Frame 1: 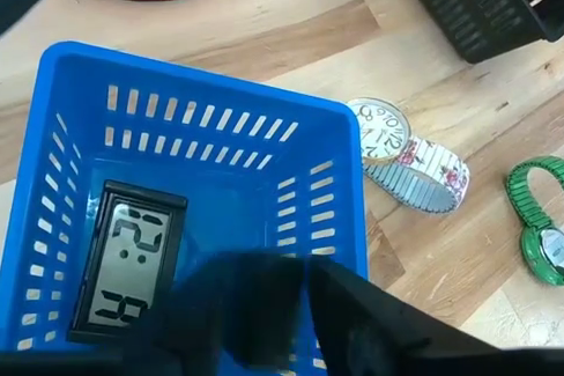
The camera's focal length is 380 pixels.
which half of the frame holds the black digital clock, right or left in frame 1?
Left.
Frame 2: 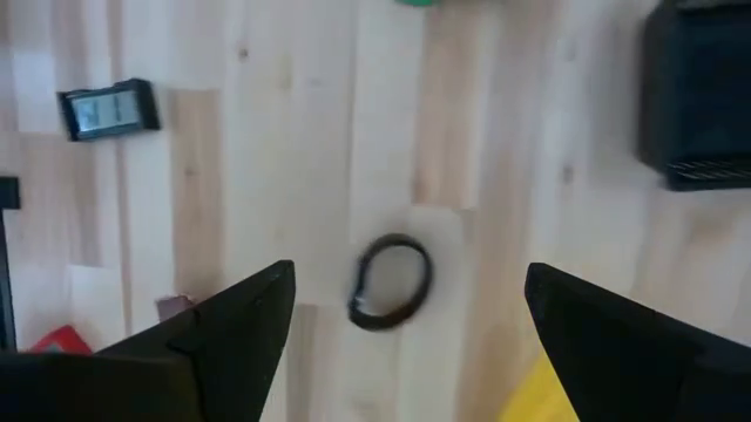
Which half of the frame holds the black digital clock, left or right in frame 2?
Left.
